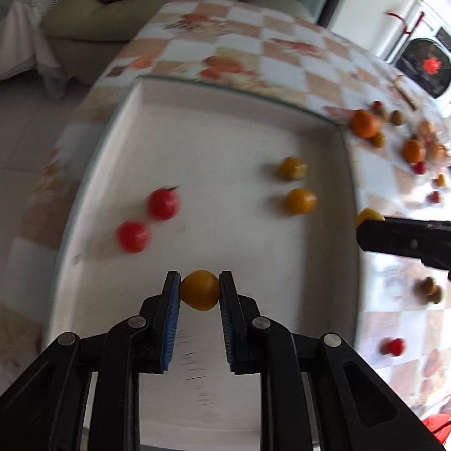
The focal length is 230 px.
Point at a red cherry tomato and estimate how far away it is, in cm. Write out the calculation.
Position in the image: (132, 234)
Edges: (116, 236), (149, 236)
Size in pixels = 149 - 116 = 33 px
Physical size ~ 2.2 cm
Distance from the camera = focal length * physical size / size in pixels = 230 * 2.2 / 33 = 15.3 cm
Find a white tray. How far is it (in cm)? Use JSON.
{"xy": [217, 144], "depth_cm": 20.0}
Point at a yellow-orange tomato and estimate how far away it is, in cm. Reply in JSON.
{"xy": [198, 290], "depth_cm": 11.0}
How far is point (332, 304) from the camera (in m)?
0.16
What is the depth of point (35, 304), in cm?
14.4
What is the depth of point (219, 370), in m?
0.14
